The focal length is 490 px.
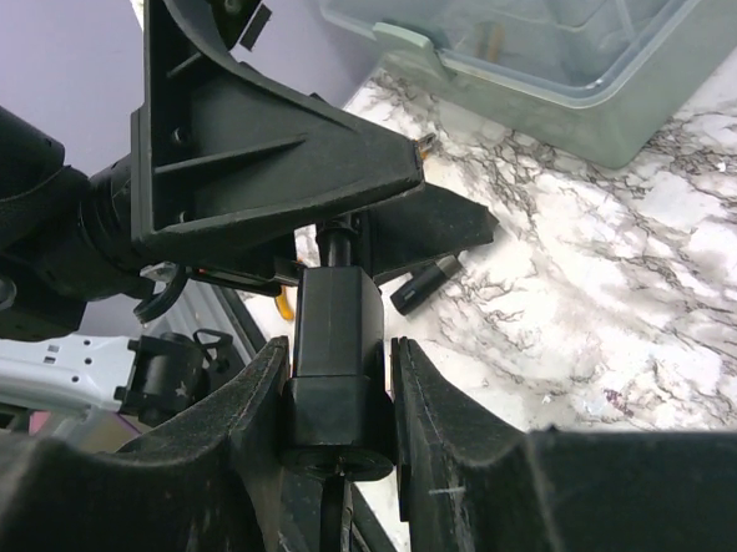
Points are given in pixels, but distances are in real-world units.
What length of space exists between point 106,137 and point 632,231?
60.9cm

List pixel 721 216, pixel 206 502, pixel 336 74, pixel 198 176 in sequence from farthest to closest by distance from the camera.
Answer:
1. pixel 336 74
2. pixel 721 216
3. pixel 198 176
4. pixel 206 502

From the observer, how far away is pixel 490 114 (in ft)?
1.67

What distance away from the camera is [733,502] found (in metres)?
0.03

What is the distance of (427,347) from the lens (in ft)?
1.51

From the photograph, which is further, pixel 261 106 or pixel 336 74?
pixel 336 74

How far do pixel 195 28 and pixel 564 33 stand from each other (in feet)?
0.83

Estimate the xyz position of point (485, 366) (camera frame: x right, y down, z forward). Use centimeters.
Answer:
(10.0, 7.8, 41.8)

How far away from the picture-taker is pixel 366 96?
26.98 inches

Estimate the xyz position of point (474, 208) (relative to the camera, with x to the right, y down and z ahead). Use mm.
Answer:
(40, -25, 184)

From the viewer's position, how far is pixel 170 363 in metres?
0.47

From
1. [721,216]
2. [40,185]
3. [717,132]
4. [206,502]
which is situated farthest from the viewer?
[717,132]

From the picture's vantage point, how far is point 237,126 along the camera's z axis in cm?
15.5

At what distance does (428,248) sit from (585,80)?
0.743 feet

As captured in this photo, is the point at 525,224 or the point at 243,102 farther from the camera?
the point at 525,224

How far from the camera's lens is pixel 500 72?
1.268 feet

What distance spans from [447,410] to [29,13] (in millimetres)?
650

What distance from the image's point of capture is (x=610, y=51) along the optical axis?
0.32 meters

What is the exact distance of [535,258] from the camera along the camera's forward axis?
433mm

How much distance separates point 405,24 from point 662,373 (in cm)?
36.8

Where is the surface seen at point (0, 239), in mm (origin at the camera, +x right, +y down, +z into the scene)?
(-152, -15, 201)

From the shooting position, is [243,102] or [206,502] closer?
[206,502]

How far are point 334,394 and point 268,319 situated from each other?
0.51 metres
